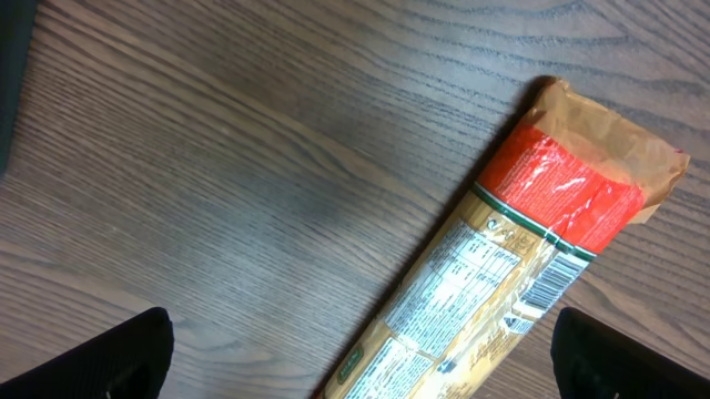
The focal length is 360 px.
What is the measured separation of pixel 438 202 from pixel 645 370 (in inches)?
6.28

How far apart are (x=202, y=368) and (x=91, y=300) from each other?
0.09 meters

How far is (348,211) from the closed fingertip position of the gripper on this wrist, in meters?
0.13

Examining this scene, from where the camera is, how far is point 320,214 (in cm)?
22.5

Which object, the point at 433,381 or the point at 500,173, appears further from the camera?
the point at 433,381

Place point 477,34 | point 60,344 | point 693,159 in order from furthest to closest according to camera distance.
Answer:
point 60,344 → point 693,159 → point 477,34

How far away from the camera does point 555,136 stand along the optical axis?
17.6 cm

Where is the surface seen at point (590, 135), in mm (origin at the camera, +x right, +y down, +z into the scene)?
(119, -33, 180)

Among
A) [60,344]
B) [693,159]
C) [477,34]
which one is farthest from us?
[60,344]

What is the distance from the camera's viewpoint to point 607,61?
0.628 ft

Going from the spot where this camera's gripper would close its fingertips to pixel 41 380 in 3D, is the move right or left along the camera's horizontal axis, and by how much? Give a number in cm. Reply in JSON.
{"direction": "left", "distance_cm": 5.1}

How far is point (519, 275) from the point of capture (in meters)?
0.20

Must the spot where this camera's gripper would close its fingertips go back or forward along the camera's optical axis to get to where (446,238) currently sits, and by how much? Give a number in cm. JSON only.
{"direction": "forward", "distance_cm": 11.0}

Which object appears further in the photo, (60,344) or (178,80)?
(60,344)

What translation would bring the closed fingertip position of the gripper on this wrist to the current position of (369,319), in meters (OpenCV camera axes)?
(0.011, 0.050, 0.156)

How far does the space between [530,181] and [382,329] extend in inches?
4.91

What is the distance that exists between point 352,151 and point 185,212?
0.11 metres

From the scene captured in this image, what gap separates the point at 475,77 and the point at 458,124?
2.7 centimetres

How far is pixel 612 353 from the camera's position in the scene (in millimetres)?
71

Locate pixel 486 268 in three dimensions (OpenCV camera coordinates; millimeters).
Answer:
(73, 38, 200)

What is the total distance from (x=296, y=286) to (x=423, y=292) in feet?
0.28

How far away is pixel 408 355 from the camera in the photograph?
22.2 centimetres

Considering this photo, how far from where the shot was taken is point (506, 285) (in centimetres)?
20.3

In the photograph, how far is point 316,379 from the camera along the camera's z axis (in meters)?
0.27

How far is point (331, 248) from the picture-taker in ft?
0.76

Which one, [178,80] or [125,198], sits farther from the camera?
[125,198]

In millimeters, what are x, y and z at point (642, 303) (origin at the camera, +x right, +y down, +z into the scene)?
(196, 70, 243)
